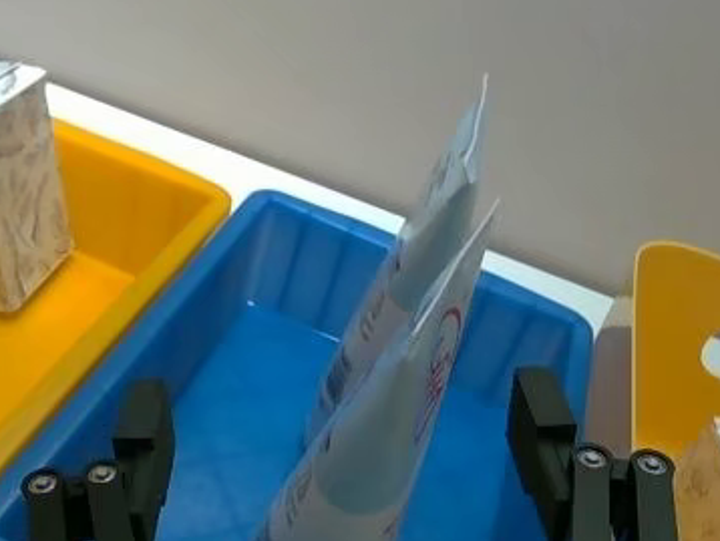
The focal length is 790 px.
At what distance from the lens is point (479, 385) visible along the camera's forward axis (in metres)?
0.416

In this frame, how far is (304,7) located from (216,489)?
0.327 m

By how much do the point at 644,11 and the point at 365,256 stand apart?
0.756 feet

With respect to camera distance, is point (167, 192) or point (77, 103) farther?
point (77, 103)

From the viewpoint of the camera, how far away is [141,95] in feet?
1.915

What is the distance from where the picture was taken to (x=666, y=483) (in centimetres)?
14.6

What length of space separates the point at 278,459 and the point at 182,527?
2.32 inches

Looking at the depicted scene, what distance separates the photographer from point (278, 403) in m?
0.379

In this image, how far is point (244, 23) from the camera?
0.535 metres

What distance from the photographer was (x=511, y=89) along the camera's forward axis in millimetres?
519

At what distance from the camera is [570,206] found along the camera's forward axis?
1.816 ft

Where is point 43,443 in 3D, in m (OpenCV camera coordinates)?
(-0.097, 0.053, 0.234)

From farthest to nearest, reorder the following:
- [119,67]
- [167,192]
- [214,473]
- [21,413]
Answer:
[119,67] → [167,192] → [214,473] → [21,413]

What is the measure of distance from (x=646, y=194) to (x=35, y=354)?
0.395 metres

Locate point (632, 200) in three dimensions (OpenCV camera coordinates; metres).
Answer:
(0.181, -0.047, 0.540)

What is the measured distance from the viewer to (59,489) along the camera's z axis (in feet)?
0.469

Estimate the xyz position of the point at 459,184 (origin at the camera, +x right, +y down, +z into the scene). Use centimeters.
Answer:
(2.9, -2.5, 23.8)

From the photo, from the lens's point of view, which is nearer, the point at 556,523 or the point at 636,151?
the point at 556,523

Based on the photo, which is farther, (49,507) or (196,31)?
(196,31)

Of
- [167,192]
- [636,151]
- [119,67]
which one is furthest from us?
[119,67]

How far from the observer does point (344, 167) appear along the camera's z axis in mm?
579

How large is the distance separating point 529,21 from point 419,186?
13.5 cm

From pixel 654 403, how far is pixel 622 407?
0.506 ft
